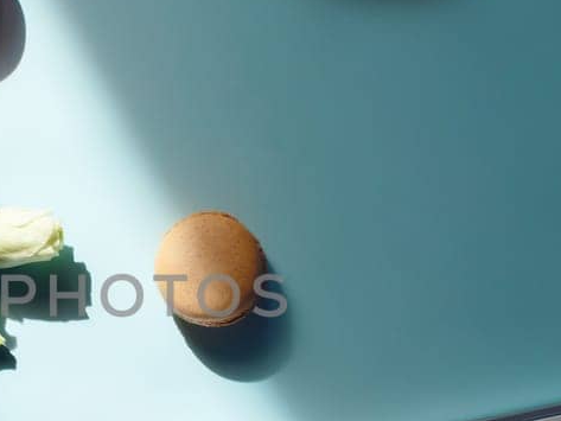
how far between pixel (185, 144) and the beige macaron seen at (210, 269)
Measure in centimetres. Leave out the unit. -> 4.9
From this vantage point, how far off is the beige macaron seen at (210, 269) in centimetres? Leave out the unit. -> 64.4
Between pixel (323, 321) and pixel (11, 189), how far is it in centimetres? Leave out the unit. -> 11.7
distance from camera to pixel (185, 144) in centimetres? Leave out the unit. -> 66.6
